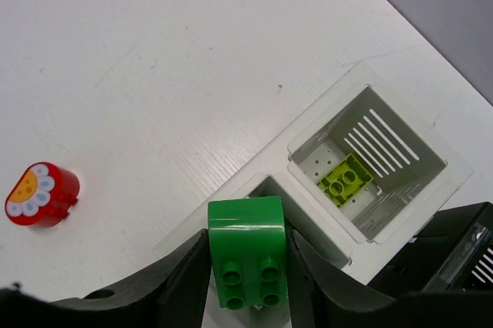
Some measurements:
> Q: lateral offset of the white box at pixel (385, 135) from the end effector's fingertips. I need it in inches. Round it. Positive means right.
4
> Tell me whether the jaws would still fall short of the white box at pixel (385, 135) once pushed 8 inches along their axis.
No
